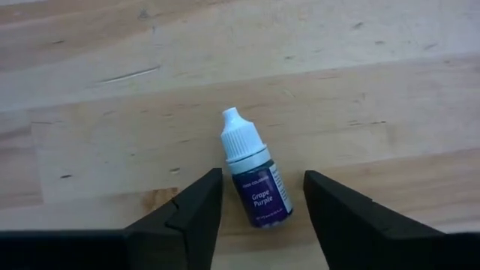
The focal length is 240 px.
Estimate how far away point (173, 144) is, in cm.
10.6
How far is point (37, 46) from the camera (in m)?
0.105
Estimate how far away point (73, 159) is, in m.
0.107
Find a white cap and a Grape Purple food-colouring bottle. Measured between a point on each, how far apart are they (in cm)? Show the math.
White cap: at (244, 145), depth ≈ 9.2 cm
Grape Purple food-colouring bottle: at (256, 175), depth ≈ 9.1 cm
Gap across the image ≈ 1.2 cm
Depth gap = 9.2 − 9.1 = 0.1 cm
Straight-line distance = √(gap across the image² + depth gap²) = √(1.2² + 0.1²) = 1.2 cm
